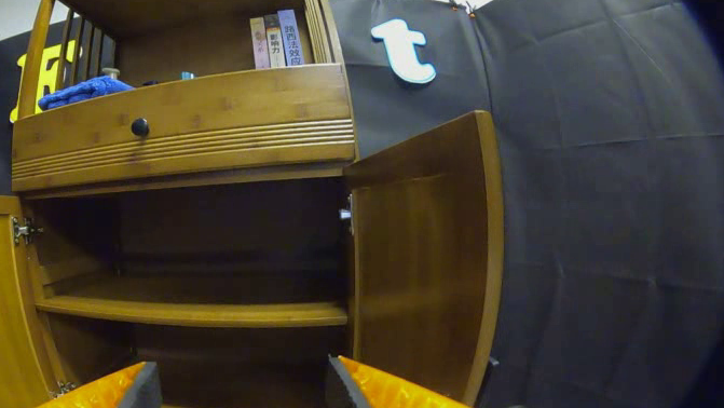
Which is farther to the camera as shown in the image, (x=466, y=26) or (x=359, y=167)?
(x=466, y=26)

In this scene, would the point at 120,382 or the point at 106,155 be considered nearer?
the point at 120,382

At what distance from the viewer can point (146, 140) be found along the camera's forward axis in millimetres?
393

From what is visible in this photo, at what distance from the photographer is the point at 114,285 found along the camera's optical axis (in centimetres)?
57.3

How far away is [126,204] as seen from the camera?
29.06 inches

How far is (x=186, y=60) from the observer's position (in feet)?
2.48

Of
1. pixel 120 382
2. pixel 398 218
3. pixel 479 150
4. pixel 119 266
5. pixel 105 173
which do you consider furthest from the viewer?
pixel 119 266

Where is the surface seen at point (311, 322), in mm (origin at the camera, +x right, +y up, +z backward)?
(-62, -187, -457)

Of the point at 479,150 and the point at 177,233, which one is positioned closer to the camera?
the point at 479,150

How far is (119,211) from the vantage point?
28.87 inches

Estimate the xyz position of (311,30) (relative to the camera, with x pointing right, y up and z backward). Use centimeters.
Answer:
(-8.1, 43.7, -68.4)

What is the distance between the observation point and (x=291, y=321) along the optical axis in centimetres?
45.4

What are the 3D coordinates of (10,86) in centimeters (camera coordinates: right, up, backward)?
(-115.0, 50.4, -65.6)

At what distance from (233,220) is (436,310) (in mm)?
680

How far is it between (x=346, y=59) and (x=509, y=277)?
3.085ft

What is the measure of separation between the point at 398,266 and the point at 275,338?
0.63 m

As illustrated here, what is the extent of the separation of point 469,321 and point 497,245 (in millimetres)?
51

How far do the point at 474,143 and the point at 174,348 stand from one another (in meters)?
0.90

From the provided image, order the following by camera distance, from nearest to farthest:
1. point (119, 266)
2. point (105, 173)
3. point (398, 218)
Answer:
point (398, 218) → point (105, 173) → point (119, 266)

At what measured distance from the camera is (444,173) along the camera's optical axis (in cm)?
21.6

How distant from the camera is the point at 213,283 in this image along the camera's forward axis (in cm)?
63.9

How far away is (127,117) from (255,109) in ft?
0.61

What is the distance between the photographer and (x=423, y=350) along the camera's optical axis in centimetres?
24.1
